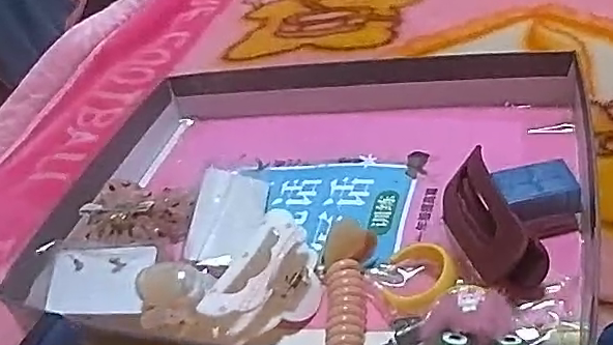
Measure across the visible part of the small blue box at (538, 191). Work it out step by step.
Real size ~ 3.7 cm
Edge pixels: (532, 164), (550, 235)
Size in pixels = sqrt((550 - 532)**2 + (235 - 164)**2) = 73 px
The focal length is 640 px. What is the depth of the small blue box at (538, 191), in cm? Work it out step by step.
Depth = focal length * real size / size in pixels = 640 * 3.7 / 73 = 32.4 cm
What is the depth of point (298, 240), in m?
0.302
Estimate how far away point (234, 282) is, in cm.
29.6
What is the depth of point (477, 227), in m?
0.306
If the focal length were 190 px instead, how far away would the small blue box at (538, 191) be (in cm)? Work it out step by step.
Depth = focal length * real size / size in pixels = 190 * 3.7 / 73 = 9.6 cm
